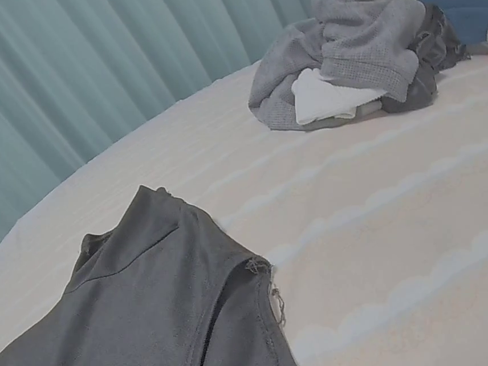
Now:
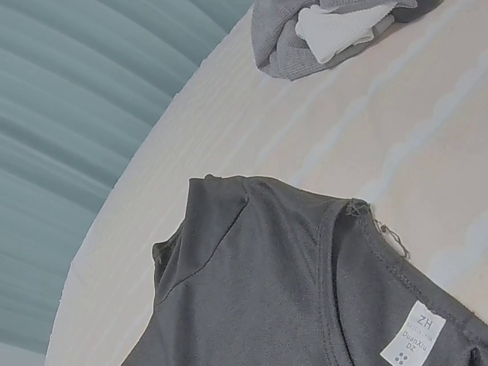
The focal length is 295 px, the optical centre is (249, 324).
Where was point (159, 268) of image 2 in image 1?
[83, 259]
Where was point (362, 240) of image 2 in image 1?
[251, 296]
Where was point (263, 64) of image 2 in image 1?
[254, 105]
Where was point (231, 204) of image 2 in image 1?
[165, 223]
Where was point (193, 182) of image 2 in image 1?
[142, 190]
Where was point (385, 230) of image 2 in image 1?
[275, 293]
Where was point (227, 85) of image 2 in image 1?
[221, 111]
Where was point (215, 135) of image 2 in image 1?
[186, 153]
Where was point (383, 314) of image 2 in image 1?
out of view
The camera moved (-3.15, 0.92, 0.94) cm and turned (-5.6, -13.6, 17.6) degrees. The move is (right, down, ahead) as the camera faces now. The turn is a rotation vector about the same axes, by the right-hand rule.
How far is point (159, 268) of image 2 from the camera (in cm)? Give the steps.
In image 1: (83, 259)
Lens distortion: too large to triangulate
Estimated depth ≈ 34.3 cm
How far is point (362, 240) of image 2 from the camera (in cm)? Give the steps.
In image 1: (251, 296)
Lens distortion: too large to triangulate
Estimated depth ≈ 16.0 cm
